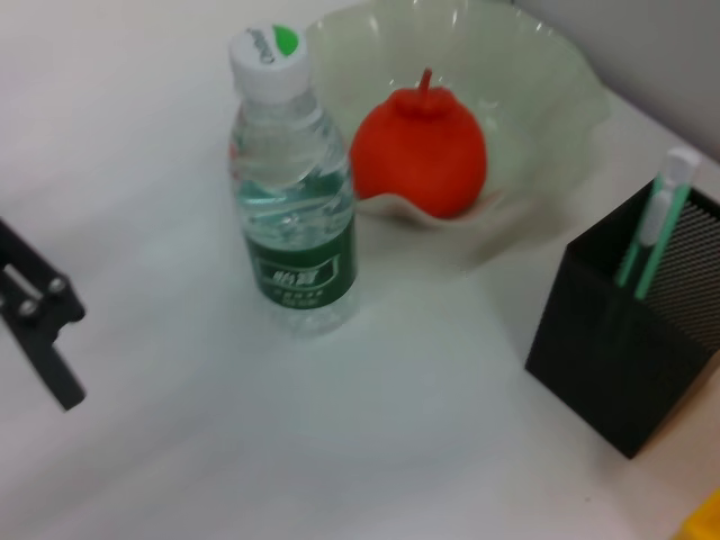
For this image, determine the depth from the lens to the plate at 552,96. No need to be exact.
18 in.
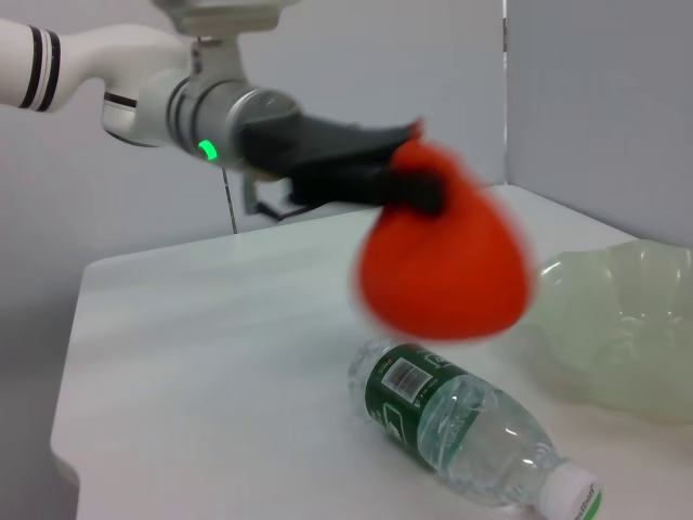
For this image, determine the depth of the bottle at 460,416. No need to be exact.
15 in.
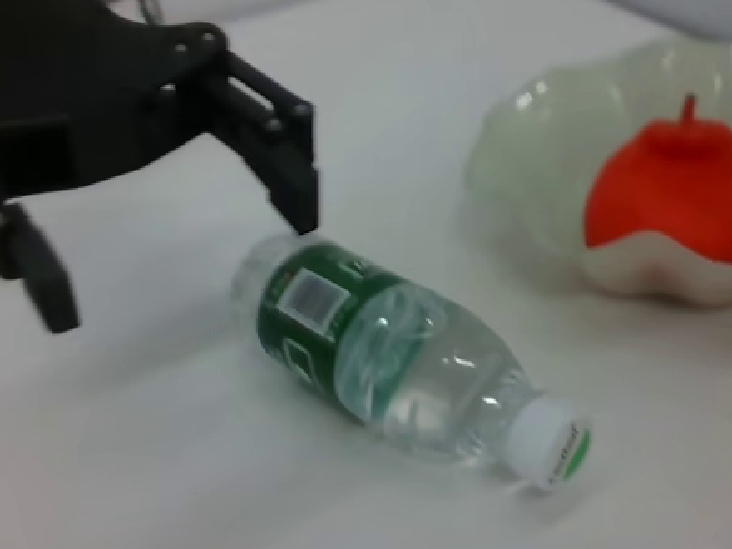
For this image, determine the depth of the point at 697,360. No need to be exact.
17 in.
